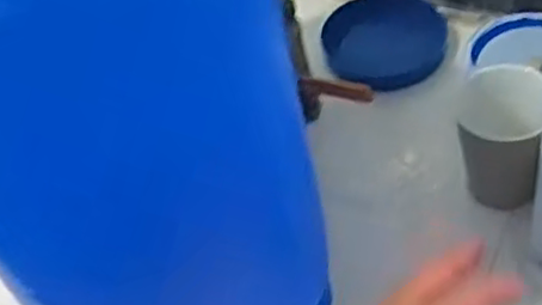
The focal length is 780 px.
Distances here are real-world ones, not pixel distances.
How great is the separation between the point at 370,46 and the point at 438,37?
0.226 feet

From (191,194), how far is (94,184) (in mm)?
47

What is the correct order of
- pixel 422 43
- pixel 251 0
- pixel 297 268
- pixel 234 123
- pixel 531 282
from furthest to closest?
pixel 422 43 → pixel 531 282 → pixel 297 268 → pixel 234 123 → pixel 251 0

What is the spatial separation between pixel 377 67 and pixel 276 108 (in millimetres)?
381

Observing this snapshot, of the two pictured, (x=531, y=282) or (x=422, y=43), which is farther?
(x=422, y=43)

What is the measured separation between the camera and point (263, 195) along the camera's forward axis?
0.410 metres

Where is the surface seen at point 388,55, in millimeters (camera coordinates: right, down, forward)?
(115, -95, 750)

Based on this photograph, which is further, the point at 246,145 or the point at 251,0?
the point at 246,145

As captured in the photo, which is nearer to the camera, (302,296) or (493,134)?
(302,296)

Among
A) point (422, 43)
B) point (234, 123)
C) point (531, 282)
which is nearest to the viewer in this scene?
point (234, 123)

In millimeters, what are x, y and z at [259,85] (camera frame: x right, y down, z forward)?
(-5, -32, 368)

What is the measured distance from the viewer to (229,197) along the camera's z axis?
40.6cm

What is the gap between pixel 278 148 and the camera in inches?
15.69

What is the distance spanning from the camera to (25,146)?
0.358 metres

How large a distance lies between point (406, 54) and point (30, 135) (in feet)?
1.531

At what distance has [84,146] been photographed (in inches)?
14.59

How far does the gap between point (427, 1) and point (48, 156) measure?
1.707 feet

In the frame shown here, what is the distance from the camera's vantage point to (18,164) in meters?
0.364

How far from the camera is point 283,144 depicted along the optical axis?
15.68 inches

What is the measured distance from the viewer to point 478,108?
595 millimetres

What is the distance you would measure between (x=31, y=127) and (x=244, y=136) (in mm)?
95

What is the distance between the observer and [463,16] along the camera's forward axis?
76.9cm

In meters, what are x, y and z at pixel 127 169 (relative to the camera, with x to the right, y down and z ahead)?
(-0.068, 0.008, 0.385)
